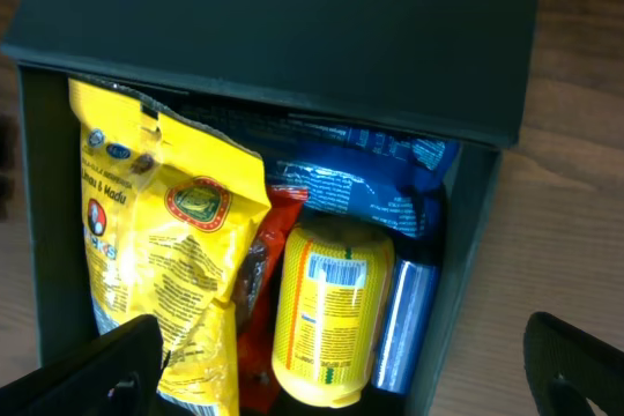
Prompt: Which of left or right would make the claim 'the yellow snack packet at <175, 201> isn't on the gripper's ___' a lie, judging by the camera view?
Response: left

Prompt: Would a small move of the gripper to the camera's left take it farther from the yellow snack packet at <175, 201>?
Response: no

